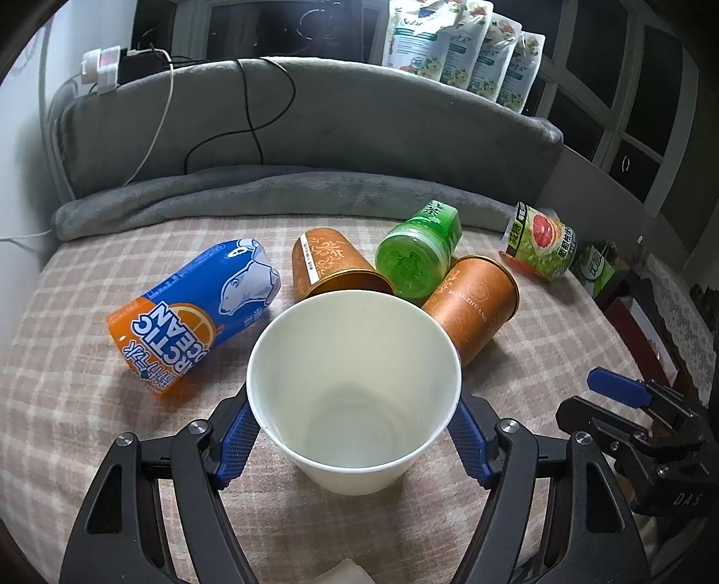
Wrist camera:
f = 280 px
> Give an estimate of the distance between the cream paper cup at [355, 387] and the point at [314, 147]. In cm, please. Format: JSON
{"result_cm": 29.7}
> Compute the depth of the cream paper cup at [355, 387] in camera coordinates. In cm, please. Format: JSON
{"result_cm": 14.6}
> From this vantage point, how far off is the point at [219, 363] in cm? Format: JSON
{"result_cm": 18.3}
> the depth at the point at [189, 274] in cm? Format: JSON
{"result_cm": 15.5}
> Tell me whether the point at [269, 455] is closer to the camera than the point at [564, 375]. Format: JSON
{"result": true}
